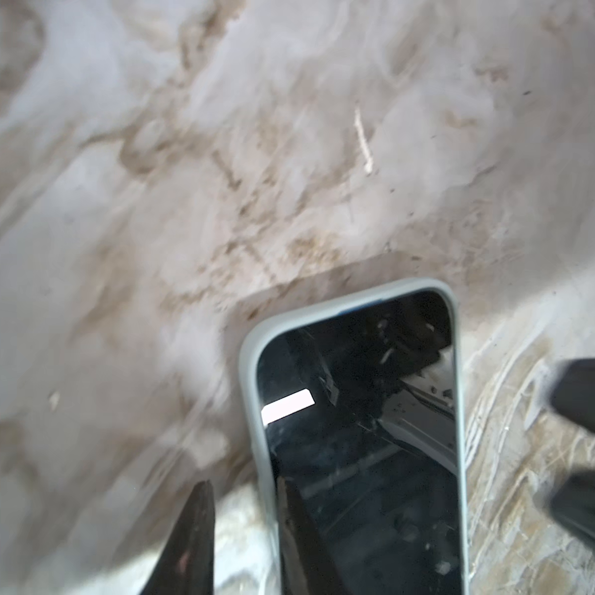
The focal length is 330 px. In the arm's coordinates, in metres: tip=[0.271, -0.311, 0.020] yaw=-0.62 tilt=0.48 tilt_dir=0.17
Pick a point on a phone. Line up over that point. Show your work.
Phone: pixel (349, 373)
Where the gripper would land: (233, 482)
Error right in the picture ≈ 0.033 m
Error up in the picture ≈ 0.032 m
Picture right, in the arm's axes = (cos(yaw), sin(yaw)) = (cos(-0.62), sin(-0.62)) = (0.814, -0.581)
Picture up, in the arm's axes = (-sin(yaw), cos(yaw)) = (0.581, 0.814)
Move = error right * picture right + error up * picture up = 0.033 * (0.814, -0.581) + 0.032 * (0.581, 0.814) = (0.045, 0.007) m
New position = tip + move = (0.271, -0.311) + (0.045, 0.007) = (0.316, -0.304) m
Length of the move = sqrt(0.045^2 + 0.007^2) = 0.046 m
Lined up to begin with (within 0.02 m)? 0.046 >= 0.02, so no
